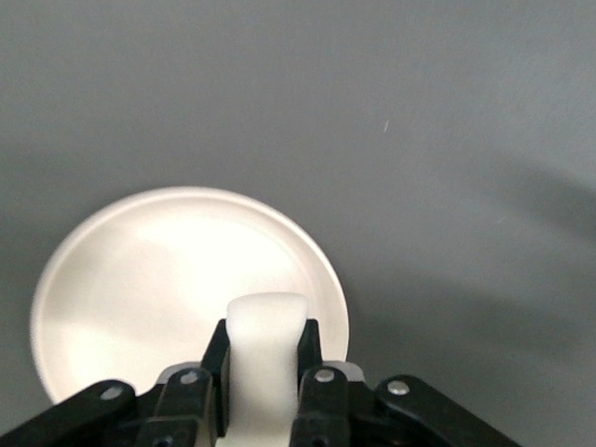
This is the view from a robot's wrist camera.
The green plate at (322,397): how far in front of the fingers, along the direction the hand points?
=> no green plate in this image
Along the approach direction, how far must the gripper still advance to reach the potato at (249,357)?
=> no potato in view
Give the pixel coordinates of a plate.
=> (147,273)
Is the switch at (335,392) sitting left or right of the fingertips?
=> not visible
